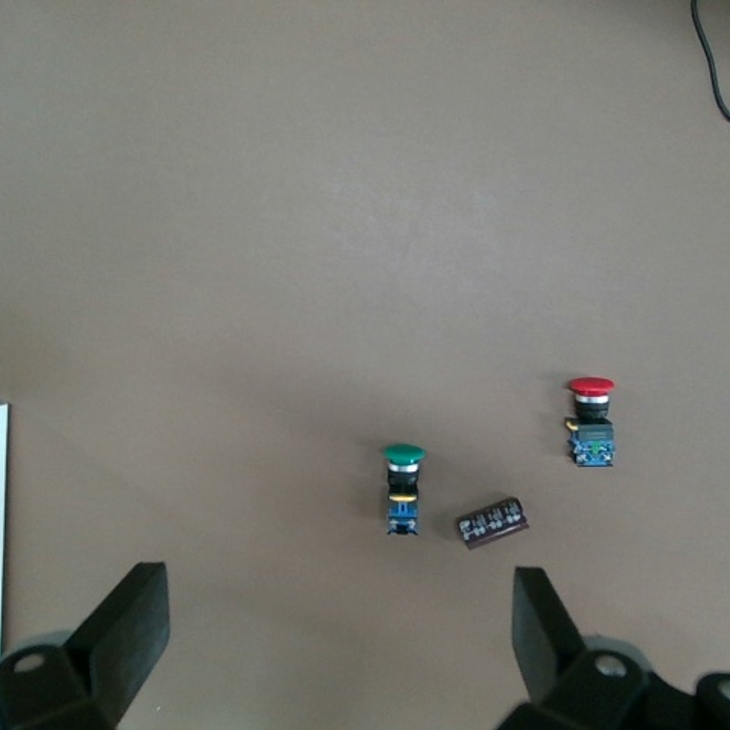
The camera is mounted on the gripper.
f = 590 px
Input: To slide the red button at (586, 387) away from the green-capped button at (403, 455), which way should I push it, left or right, from the camera's view?
Output: right
Input: With only rightward moves allowed in the camera's view, which of the red button at (586, 387) or the green-capped button at (403, 455) should be moved to close the gap between them?
Output: the green-capped button
